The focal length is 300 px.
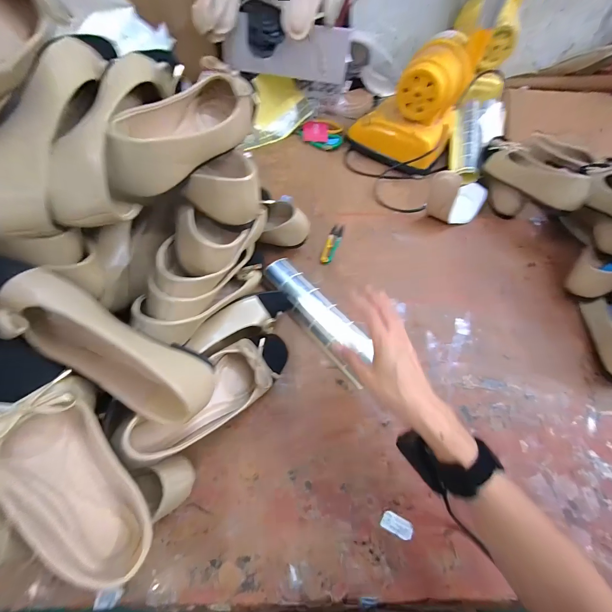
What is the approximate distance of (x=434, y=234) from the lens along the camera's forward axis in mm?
604

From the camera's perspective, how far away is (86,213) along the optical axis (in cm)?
24.9

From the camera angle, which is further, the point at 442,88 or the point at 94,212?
the point at 442,88

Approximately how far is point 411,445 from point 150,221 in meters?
0.432

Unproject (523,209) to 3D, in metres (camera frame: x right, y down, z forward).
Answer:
(0.467, -0.207, 0.644)

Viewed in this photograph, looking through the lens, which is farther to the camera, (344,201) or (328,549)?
(344,201)

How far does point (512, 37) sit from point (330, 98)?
0.422 metres

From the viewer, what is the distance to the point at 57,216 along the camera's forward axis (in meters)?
0.244

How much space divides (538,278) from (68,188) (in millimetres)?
690

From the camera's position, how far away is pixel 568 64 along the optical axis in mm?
832

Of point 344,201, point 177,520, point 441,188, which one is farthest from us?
point 344,201

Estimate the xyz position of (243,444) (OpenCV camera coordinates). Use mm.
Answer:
(-88, 193, 417)

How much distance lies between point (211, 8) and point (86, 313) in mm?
592

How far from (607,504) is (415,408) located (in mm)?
359

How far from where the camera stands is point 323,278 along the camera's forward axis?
55.4cm

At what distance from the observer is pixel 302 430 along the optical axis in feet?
1.392

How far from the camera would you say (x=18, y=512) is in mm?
259

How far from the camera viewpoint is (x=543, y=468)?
423 millimetres

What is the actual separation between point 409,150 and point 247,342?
53.1cm

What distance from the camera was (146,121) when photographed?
316mm

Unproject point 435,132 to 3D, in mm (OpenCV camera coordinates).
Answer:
(279, -373, 645)

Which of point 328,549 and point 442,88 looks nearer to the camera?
point 328,549

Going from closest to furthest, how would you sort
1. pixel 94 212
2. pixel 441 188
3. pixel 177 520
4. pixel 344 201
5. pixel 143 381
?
pixel 94 212 < pixel 143 381 < pixel 177 520 < pixel 441 188 < pixel 344 201
